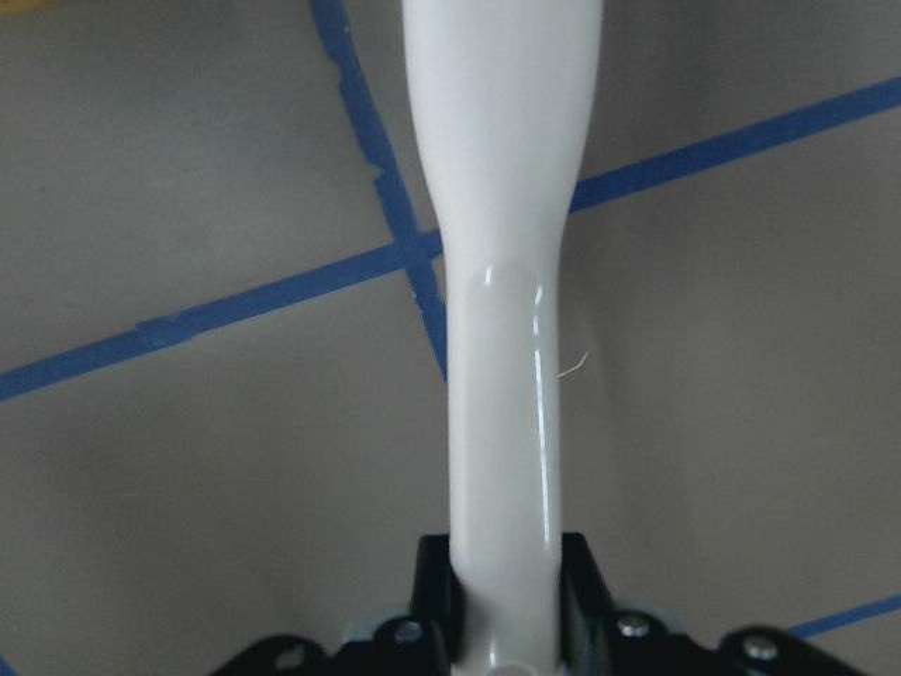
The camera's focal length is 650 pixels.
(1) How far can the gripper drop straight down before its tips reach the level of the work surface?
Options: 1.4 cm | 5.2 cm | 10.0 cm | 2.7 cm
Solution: 10.0 cm
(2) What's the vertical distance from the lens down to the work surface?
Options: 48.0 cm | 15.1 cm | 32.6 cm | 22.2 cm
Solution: 22.2 cm
